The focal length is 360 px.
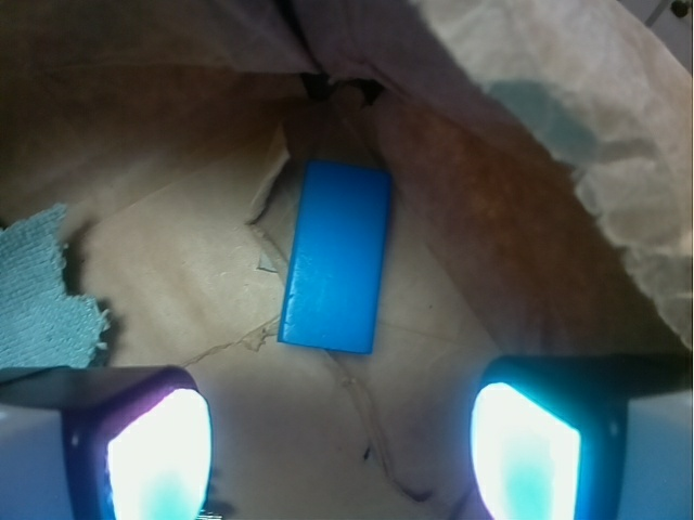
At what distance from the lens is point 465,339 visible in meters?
0.131

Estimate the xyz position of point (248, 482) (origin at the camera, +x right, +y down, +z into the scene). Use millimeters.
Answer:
(-28, 74, 118)

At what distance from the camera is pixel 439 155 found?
12.4 centimetres

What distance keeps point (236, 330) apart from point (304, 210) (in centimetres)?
4.9

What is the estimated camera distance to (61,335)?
0.370 ft

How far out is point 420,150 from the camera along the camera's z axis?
0.127 metres

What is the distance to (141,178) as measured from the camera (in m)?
0.130

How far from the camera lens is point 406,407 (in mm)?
126

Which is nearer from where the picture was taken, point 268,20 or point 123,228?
point 268,20

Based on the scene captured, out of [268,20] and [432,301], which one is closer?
[268,20]

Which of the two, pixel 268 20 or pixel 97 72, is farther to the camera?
pixel 97 72

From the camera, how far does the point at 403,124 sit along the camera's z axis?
0.416 ft

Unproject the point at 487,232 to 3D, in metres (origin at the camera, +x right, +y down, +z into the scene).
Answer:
(0.055, -0.012, 0.124)

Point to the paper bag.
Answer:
(606, 140)

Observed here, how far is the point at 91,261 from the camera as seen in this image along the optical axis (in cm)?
12.6

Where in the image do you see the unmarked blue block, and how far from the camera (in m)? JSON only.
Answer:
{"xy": [336, 257], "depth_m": 0.116}

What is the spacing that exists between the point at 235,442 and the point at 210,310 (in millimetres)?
46

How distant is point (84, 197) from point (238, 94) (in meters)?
0.068

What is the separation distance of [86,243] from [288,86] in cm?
9.6
